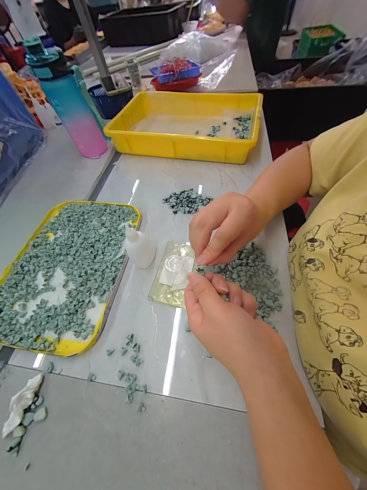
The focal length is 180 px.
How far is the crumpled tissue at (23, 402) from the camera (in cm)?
20.9
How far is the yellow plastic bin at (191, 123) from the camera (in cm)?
47.9
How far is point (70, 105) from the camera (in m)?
0.390
